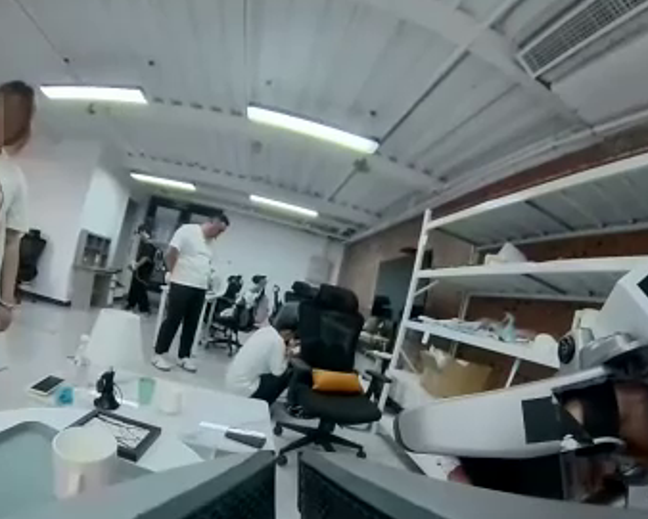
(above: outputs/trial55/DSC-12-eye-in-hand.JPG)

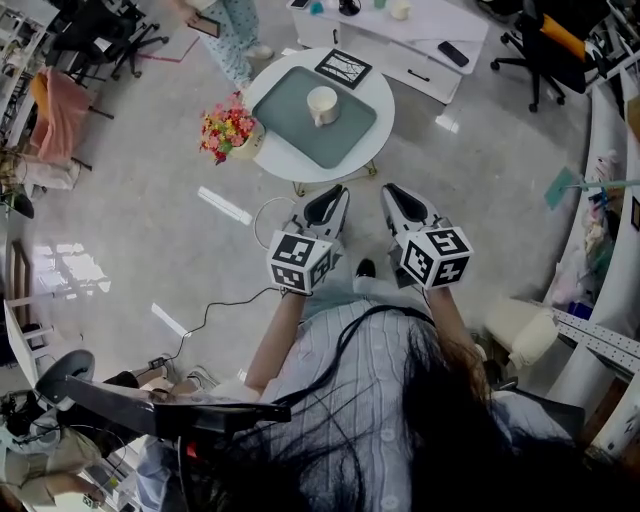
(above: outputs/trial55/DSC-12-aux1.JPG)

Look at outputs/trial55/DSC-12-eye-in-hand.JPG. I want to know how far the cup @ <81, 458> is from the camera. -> roughly 0.21 meters
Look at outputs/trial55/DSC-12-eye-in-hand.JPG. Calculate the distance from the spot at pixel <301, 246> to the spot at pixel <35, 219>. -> roughly 4.65 meters
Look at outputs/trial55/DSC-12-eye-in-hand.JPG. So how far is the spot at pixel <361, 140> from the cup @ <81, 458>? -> roughly 2.81 meters
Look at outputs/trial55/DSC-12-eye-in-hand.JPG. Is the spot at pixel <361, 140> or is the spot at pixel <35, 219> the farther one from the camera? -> the spot at pixel <35, 219>
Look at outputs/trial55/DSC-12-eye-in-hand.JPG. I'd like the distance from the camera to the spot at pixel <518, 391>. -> roughly 0.11 meters
